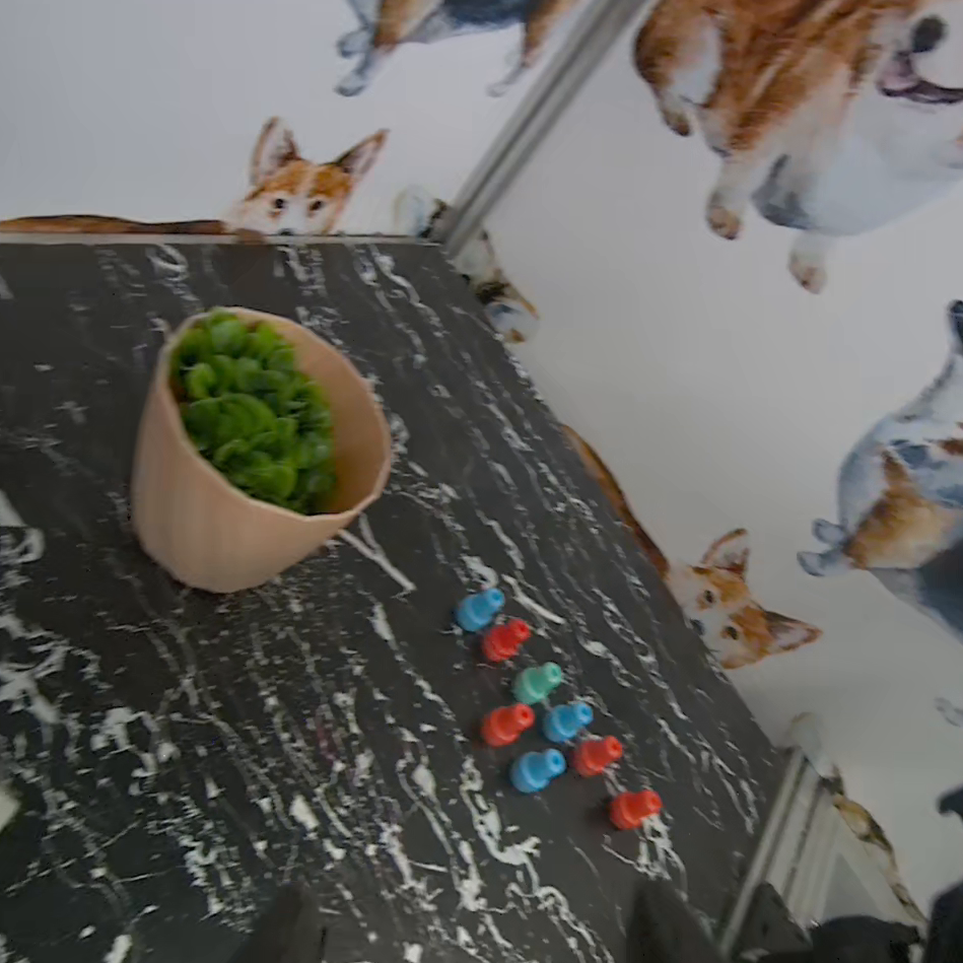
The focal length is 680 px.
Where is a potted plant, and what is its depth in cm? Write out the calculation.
Position in the image: (256, 446)
Endpoints: (140, 427), (382, 487)
Size in the image = sqrt((382 - 140)^2 + (487 - 427)^2) = 249 px
True size: about 13.4 cm
Depth = focal length * true size / size in the image = 680 * 13.4 / 249 = 36.6 cm
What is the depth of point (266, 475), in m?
0.377
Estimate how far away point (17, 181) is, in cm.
47.6
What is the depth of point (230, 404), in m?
0.364
